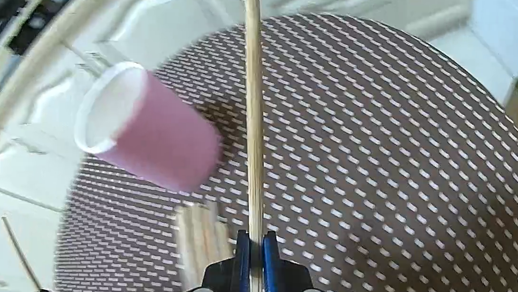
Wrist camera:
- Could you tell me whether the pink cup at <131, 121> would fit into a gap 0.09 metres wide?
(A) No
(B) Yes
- B
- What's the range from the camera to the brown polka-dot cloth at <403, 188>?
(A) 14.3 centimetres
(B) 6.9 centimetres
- A
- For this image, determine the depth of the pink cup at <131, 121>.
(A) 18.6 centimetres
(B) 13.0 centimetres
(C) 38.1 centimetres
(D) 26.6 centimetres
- B
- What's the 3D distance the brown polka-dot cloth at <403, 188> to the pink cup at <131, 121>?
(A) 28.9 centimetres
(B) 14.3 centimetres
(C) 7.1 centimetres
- B
